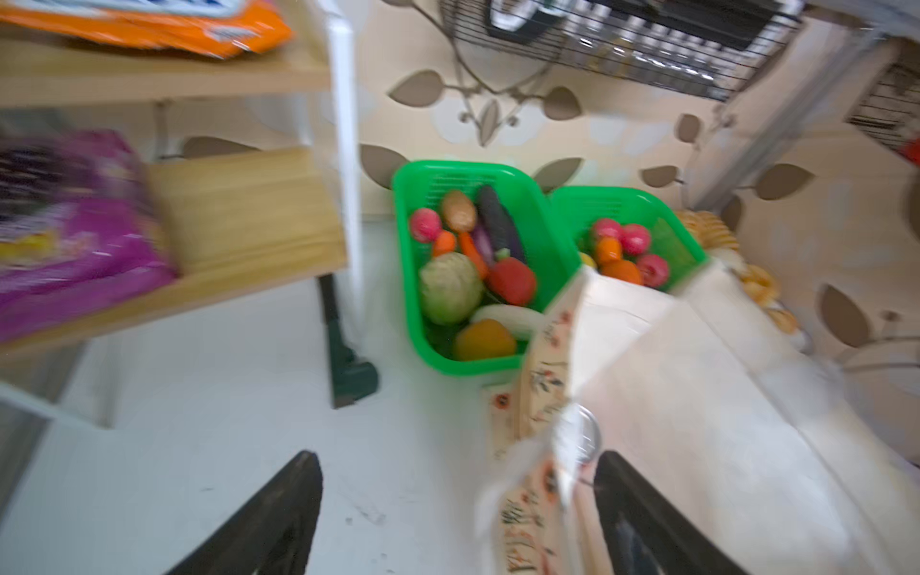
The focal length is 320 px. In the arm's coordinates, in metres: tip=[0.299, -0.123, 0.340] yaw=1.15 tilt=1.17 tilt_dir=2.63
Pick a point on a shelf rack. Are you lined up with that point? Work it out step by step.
Shelf rack: at (257, 232)
Spot straight below the gripper: (390, 543)
Gap right in the image: about -0.177 m
Gap up in the image: about 0.235 m
Image right, in the arm's axes = (cos(yaw), sin(yaw)) = (cos(1.15), sin(1.15)) = (0.408, 0.913)
Image up, in the arm's axes = (-sin(yaw), cos(yaw)) = (-0.913, 0.408)
Move = gap right * image right + gap up * image up = -0.177 * (0.408, 0.913) + 0.235 * (-0.913, 0.408) = (-0.287, -0.066) m
New position = tip + move = (0.299, -0.123) + (-0.287, -0.066) = (0.012, -0.189) m
Length of the move = sqrt((-0.287)^2 + (-0.066)^2) = 0.294 m
Lined up (within 0.02 m)? 0.294 >= 0.02, so no
